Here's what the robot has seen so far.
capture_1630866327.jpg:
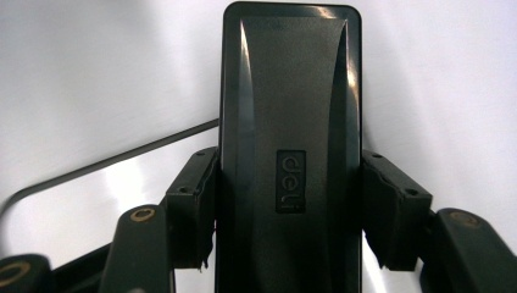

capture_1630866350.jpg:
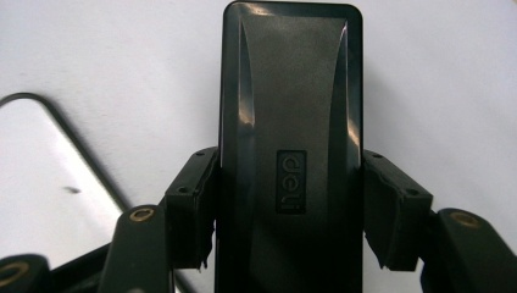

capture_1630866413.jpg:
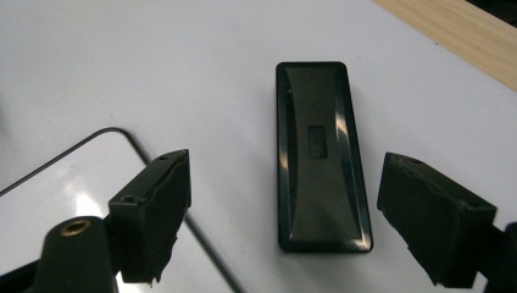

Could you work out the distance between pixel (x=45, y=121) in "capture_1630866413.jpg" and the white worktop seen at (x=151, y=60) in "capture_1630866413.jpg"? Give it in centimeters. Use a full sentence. The white worktop seen at (x=151, y=60) in "capture_1630866413.jpg" lies at a distance from pixel (x=45, y=121) in "capture_1630866413.jpg" of about 9.4 cm.
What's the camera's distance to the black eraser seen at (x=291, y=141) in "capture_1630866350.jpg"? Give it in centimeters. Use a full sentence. The distance between the camera and the black eraser seen at (x=291, y=141) in "capture_1630866350.jpg" comes out to 7.8 cm.
